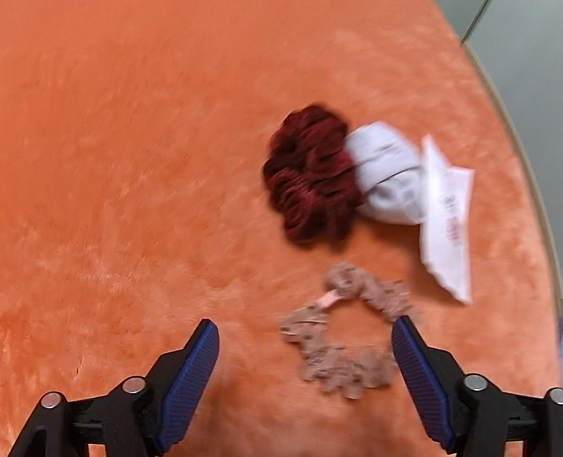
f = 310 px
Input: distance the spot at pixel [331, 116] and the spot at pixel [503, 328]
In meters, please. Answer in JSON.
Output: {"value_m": 0.199}
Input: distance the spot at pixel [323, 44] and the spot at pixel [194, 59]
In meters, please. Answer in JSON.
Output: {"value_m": 0.140}
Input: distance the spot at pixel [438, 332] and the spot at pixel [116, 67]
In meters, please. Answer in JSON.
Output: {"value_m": 0.333}
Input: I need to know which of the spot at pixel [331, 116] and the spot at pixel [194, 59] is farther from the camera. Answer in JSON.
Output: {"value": "spot at pixel [194, 59]"}
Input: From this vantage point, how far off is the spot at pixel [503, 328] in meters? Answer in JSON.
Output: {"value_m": 0.185}
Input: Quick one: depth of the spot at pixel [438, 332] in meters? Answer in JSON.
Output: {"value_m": 0.175}
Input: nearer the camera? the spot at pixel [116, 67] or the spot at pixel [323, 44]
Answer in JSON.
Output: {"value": "spot at pixel [116, 67]"}
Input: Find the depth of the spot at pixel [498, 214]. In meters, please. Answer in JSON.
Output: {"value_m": 0.237}
